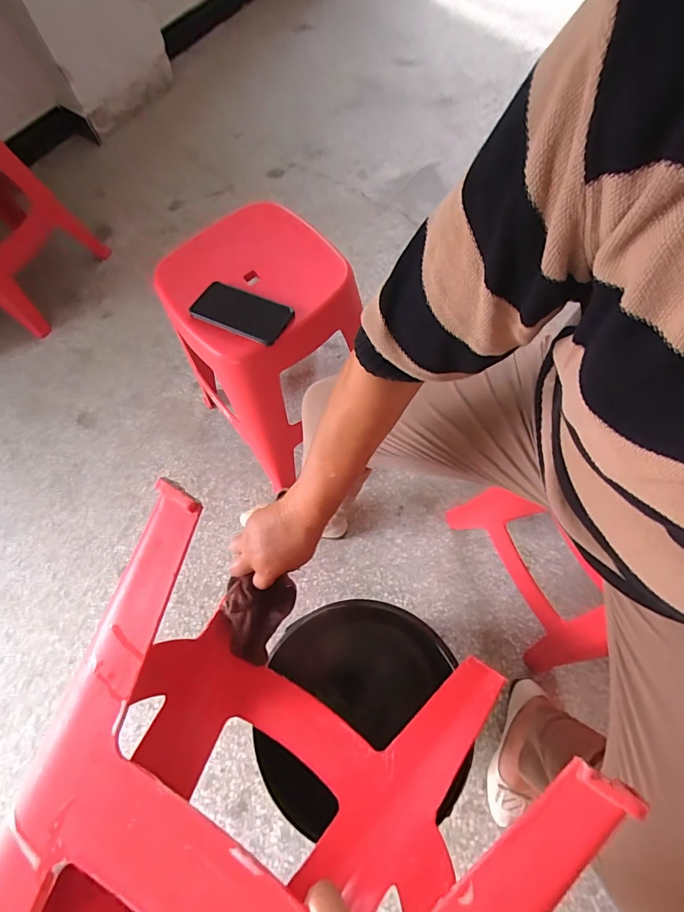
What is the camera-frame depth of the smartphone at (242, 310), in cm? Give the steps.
Opposite edges: (198, 297), (286, 329)
Real size across the view ≈ 14.7 cm
Size in the image = √((286 − 198)² + (329 − 297)²) = 94 px
Focal length ≈ 440 px
Depth = focal length × real size ÷ size in the image = 440 × 14.7 ÷ 94 = 68.8 cm
